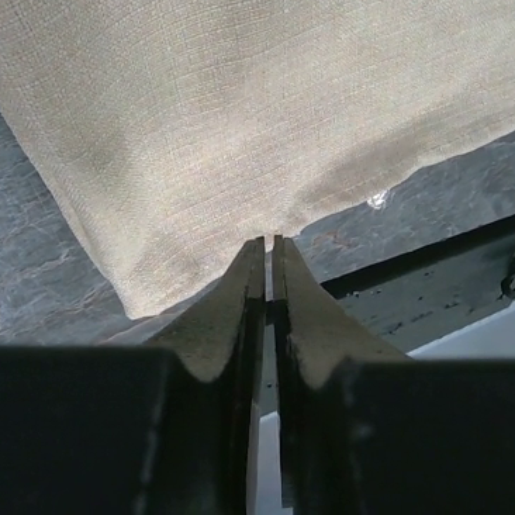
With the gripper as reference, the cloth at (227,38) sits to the left.
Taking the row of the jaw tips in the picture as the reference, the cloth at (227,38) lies above it.
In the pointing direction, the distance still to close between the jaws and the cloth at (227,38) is 55 millimetres.
